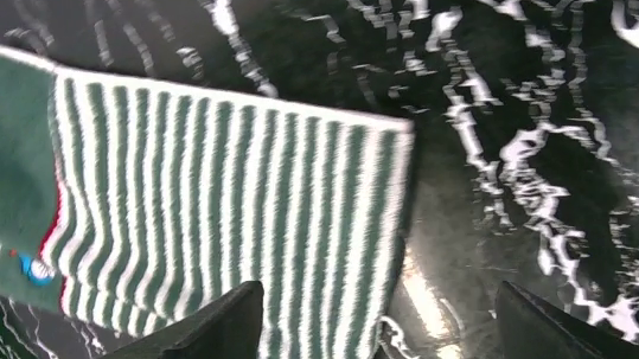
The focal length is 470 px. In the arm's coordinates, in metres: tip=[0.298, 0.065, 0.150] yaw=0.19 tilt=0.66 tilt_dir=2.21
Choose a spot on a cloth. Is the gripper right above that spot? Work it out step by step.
Cloth: at (154, 196)
Spot straight below the gripper: (456, 203)
Offset right in the picture ≈ -0.204 m
Offset up in the picture ≈ -0.002 m
Picture right, in the arm's axes = (cos(yaw), sin(yaw)) = (cos(0.19), sin(0.19)) = (0.982, 0.189)
Picture up, in the arm's axes = (-sin(yaw), cos(yaw)) = (-0.189, 0.982)
Move = offset right × picture right + offset up × picture up = -0.204 × (0.982, 0.189) + (-0.002) × (-0.189, 0.982) = (-0.200, -0.041) m
Target = tip + move = (0.298, 0.065) + (-0.200, -0.041) = (0.098, 0.024) m
Distance to move = √((-0.200)² + (-0.041)²) = 0.204 m
Lined up (within 0.02 m)? 0.204 ≥ 0.02, so no
